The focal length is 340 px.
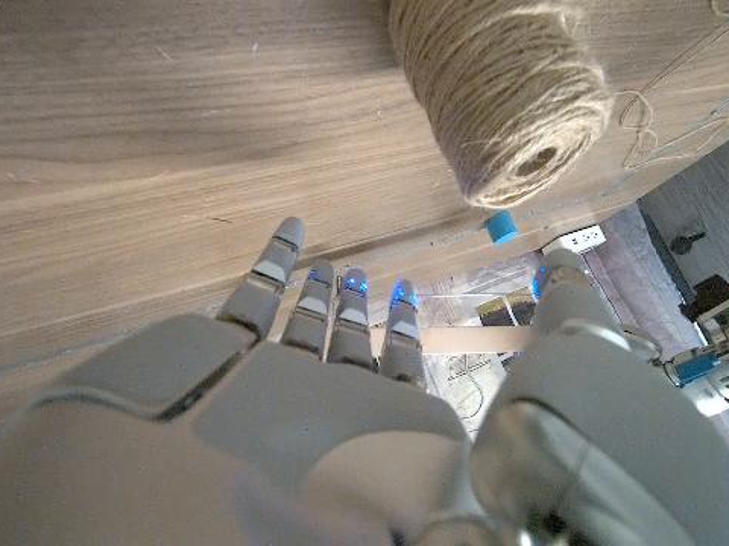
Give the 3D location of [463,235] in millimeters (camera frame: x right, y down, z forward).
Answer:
(170, -58, 562)

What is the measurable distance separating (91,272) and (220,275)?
0.362 feet

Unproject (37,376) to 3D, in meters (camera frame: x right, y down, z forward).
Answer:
(-0.427, 0.127, 0.470)

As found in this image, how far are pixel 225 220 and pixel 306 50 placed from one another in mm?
158

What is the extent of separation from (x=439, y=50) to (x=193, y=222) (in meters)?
0.22

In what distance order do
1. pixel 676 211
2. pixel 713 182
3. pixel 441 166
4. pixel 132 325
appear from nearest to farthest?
pixel 441 166 < pixel 132 325 < pixel 713 182 < pixel 676 211

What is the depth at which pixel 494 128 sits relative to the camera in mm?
133

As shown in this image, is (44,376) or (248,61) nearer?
(248,61)

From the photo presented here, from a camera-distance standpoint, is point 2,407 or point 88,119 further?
point 2,407

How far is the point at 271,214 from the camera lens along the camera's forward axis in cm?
31.2

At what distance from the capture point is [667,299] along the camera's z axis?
2.781ft

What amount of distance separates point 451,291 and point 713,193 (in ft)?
4.86

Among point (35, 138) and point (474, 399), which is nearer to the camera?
point (35, 138)

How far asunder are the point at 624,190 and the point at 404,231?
53.3 cm

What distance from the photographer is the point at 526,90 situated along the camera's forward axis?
12.7 centimetres

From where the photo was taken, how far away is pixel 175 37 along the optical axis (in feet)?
0.53

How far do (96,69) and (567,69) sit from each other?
0.20 metres

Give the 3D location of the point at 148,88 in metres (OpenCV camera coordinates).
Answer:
(-0.106, -0.084, 0.178)

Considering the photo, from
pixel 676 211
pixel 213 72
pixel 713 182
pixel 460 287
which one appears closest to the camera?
pixel 213 72

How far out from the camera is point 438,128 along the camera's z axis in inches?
6.28

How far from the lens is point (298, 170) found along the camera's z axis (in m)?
0.27

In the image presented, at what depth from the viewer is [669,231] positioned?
5.325 ft

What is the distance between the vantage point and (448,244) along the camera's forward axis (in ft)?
1.90
